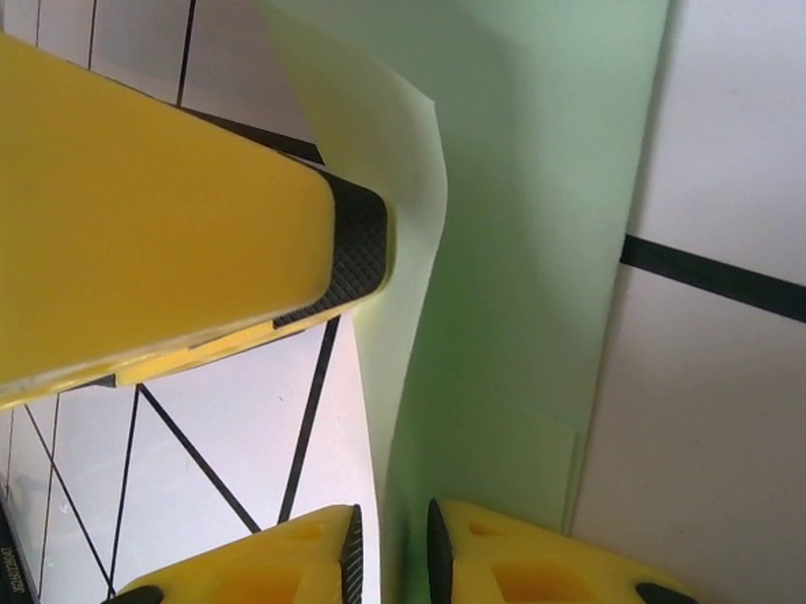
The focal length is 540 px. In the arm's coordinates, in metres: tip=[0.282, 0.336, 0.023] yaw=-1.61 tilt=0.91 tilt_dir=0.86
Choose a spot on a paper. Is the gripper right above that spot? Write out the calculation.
Paper: at (538, 85)
Going straight down, the gripper lands at: (431, 518)
Error right in the picture ~ 0.026 m
Error up in the picture ~ 0.071 m
Picture right, in the arm's axes = (cos(yaw), sin(yaw)) = (cos(-1.61), sin(-1.61)) = (-0.039, -0.999)
Picture up, in the arm's axes = (-sin(yaw), cos(yaw)) = (0.999, -0.039)
Move = error right * picture right + error up * picture up = 0.026 * (-0.039, -0.999) + 0.071 * (0.999, -0.039) = (0.070, -0.029) m
Target = tip + move = (0.282, 0.336) + (0.070, -0.029) = (0.352, 0.307) m
Distance to move = sqrt(0.070**2 + (-0.029)**2) = 0.076 m
Lined up (within 0.02 m)? 0.076 >= 0.02, so no
